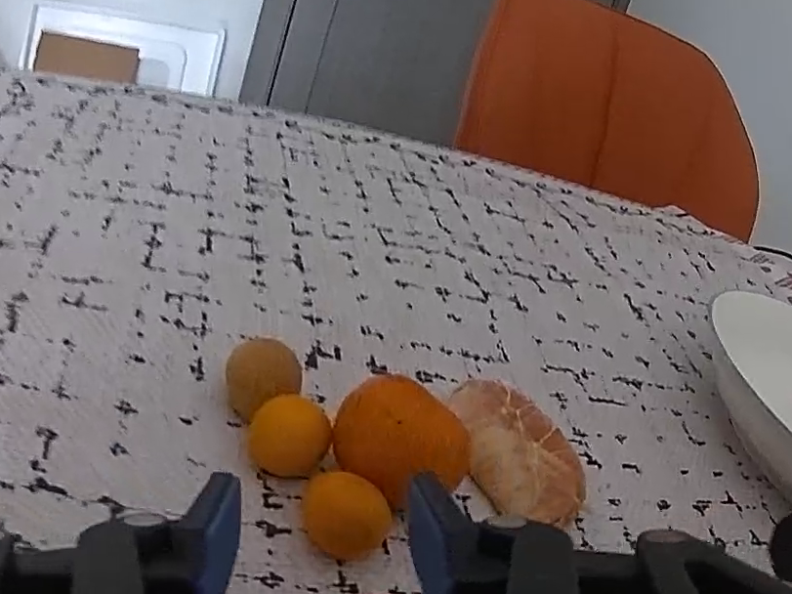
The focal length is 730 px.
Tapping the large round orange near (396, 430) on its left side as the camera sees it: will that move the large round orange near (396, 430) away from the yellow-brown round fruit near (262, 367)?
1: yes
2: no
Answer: 1
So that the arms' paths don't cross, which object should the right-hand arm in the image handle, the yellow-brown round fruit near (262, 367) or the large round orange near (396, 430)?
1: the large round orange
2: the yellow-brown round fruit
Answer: 1
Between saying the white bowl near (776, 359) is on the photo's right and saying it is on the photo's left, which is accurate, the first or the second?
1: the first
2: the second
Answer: 1
